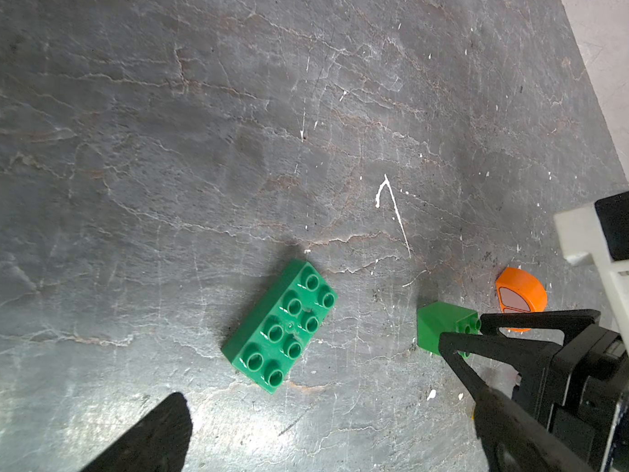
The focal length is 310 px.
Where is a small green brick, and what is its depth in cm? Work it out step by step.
Location: (265, 346)
Edges: (257, 303), (307, 343)
Span in the image = √((307 − 257)² + (343 − 303)²) = 64 px
Actual span ≈ 3.6 cm
Depth = focal length × actual span / span in the image = 310 × 3.6 / 64 = 17.4 cm
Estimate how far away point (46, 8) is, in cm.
12.0
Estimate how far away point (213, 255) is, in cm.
16.3
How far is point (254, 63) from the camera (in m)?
0.170
